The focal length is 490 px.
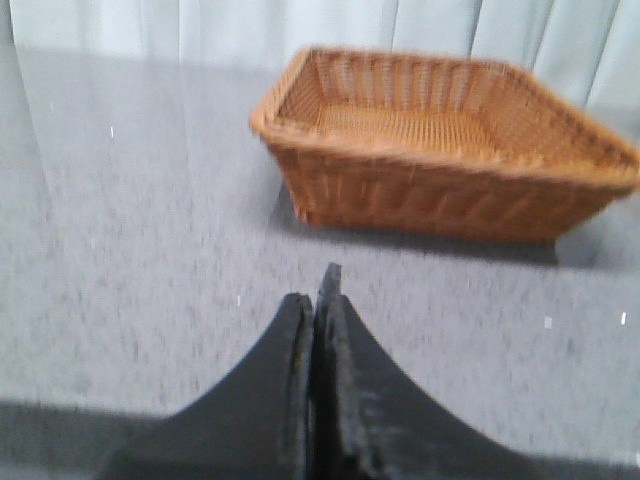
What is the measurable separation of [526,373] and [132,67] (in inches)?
26.08

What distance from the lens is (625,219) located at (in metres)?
0.379

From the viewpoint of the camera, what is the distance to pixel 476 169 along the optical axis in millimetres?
263

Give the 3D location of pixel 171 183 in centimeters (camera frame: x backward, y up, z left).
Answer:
(-36.7, 2.6, 11.1)

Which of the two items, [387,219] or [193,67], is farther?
[193,67]

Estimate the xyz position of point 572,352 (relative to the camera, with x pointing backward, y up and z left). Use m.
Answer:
(-0.233, -0.063, -0.119)

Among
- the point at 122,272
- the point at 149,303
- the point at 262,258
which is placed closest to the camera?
the point at 149,303

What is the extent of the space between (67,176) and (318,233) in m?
0.194

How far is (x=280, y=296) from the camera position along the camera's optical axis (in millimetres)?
253

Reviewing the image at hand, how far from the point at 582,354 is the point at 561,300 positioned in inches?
1.76

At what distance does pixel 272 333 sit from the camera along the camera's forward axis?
9.9cm

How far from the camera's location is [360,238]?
314 millimetres

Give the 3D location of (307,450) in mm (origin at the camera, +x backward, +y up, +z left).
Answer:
(-71, -33, 2)

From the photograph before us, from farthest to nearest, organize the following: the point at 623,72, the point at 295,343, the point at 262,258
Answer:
the point at 623,72, the point at 262,258, the point at 295,343

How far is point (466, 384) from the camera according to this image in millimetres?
208

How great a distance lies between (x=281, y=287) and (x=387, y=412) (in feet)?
0.636

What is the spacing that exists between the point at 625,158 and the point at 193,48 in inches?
24.29

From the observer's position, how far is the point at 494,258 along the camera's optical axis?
0.307 metres

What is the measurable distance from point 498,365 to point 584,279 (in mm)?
111

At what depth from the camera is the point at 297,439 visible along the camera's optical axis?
0.205 feet

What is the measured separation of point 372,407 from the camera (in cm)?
7.0

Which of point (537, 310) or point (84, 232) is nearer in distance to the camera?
point (537, 310)

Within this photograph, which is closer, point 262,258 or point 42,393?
point 42,393
